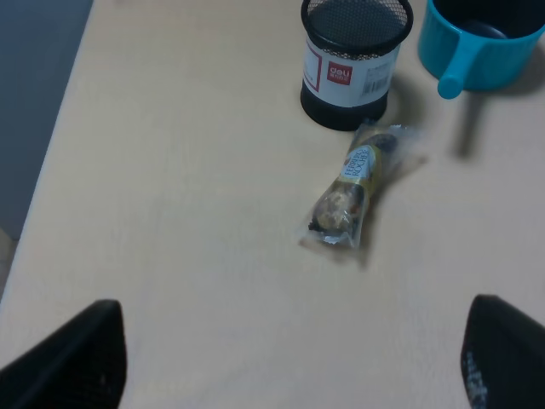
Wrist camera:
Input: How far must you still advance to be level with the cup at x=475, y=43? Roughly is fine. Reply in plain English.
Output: About 0.35 metres, forward only.
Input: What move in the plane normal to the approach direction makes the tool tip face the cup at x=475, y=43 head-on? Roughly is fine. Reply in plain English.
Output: Shift 0.16 metres to the right and 0.03 metres up.
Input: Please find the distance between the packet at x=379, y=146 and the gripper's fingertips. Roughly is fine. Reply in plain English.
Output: 0.32 metres in a straight line.
